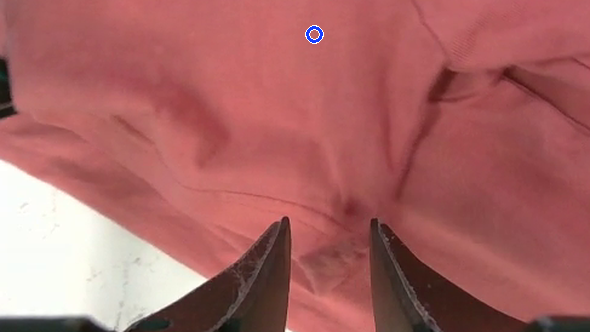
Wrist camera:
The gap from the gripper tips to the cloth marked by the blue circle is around 3 inches.
